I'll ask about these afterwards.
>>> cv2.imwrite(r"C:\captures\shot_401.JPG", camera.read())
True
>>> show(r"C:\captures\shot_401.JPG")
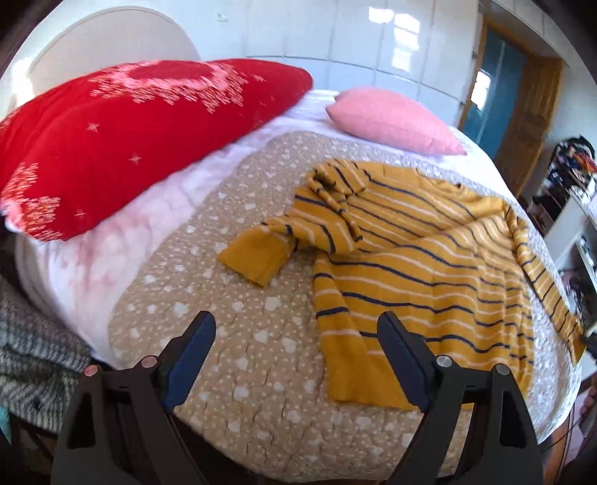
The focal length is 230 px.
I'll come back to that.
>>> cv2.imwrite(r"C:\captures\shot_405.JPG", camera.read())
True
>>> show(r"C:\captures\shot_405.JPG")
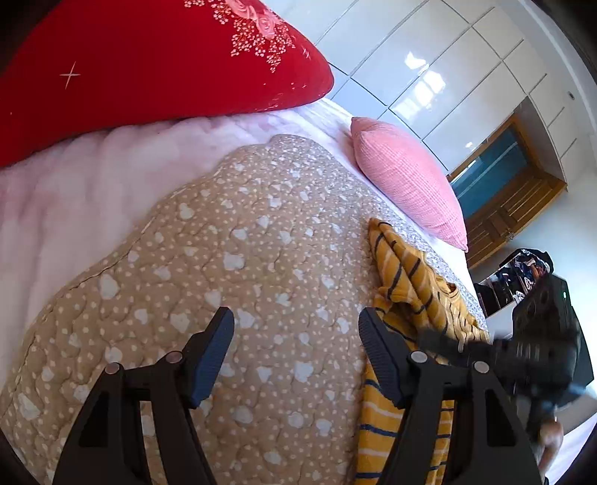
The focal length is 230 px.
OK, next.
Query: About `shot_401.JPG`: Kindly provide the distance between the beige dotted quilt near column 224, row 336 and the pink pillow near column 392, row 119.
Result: I'd say 0.602 meters.
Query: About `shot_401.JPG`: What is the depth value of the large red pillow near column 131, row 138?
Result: Around 0.256 meters.
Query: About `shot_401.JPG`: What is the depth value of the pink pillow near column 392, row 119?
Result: Approximately 0.490 meters.
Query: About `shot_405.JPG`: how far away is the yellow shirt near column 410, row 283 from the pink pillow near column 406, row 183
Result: The distance is about 0.291 meters.
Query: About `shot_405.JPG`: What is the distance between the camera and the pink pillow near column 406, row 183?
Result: Around 0.447 meters.
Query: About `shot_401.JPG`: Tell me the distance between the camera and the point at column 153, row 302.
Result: 0.201 meters.
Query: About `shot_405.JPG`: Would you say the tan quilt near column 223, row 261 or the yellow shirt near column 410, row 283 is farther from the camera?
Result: Farther: the yellow shirt
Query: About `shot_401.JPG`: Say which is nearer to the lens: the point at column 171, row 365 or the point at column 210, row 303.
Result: Going with the point at column 171, row 365.
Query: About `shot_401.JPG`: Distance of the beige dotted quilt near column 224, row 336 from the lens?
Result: It's roughly 0.192 meters from the lens.
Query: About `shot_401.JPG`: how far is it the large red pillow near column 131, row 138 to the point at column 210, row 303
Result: They're about 0.287 meters apart.
